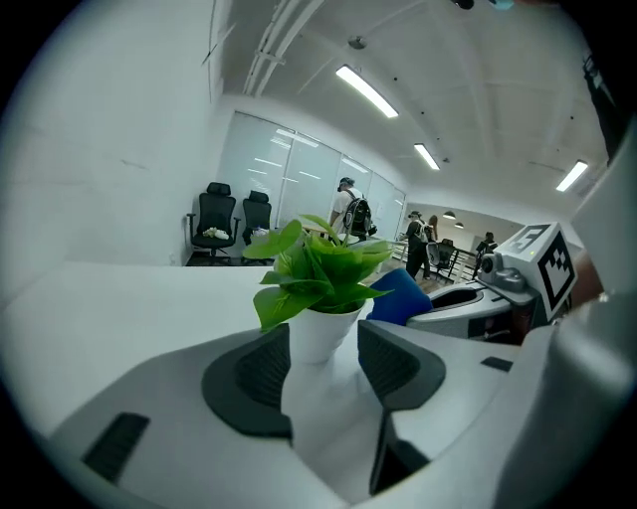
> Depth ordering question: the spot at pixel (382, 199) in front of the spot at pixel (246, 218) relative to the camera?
no
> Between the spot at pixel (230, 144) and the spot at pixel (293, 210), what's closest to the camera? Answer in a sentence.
Comparing the spot at pixel (230, 144) with the spot at pixel (293, 210), the nearer to the camera is the spot at pixel (230, 144).
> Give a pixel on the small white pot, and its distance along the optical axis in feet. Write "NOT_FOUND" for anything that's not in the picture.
(320, 332), 0.6 ft
